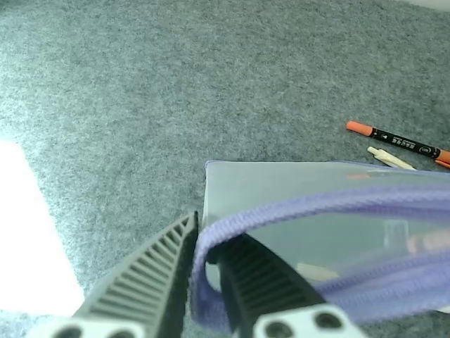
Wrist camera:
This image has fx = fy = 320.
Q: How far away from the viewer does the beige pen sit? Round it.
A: 33 centimetres
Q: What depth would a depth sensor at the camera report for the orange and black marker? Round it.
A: 33 centimetres
